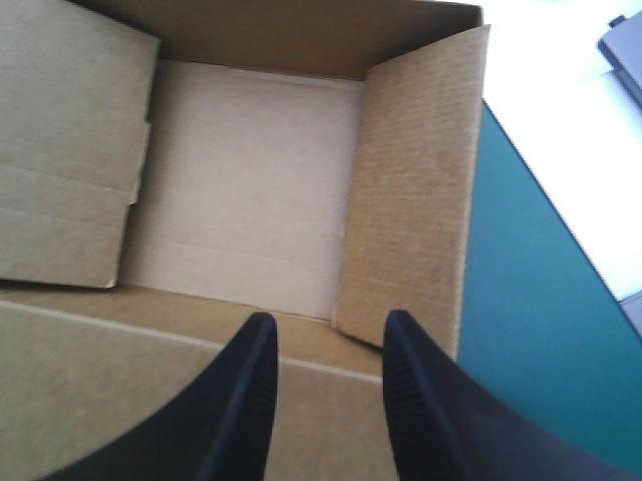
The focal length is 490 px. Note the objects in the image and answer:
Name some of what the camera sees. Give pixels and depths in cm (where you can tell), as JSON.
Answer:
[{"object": "side wall", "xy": [411, 191]}, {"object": "tray floor", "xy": [252, 180], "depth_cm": 37.4}]

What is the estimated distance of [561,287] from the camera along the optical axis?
35.2 centimetres

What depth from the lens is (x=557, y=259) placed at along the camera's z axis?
35.5 centimetres

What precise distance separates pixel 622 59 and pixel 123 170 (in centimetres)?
36.3

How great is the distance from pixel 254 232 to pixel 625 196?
0.921 feet

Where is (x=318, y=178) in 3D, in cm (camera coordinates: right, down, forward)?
(-0.1, -2.9, 36.9)

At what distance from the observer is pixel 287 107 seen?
378 millimetres

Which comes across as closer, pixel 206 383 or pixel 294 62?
pixel 206 383

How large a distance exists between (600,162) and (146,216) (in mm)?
349

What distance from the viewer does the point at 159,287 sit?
370 mm

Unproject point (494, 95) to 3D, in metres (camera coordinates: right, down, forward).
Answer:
(0.137, -0.096, 0.393)

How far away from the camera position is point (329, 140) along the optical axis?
37.2 centimetres

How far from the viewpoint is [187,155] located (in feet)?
1.26

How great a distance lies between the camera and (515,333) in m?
0.35

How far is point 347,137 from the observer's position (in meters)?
0.37

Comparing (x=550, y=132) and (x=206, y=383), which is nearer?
(x=206, y=383)

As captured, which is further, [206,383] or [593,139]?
[593,139]

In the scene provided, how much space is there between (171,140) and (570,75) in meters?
0.31
